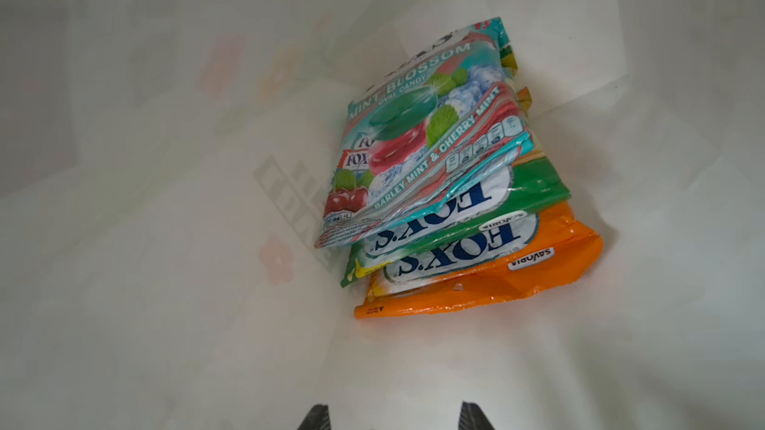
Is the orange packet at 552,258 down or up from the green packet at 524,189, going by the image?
Down.
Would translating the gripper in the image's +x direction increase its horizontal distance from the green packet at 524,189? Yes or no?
No.
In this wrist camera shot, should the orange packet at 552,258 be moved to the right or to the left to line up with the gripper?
Left.
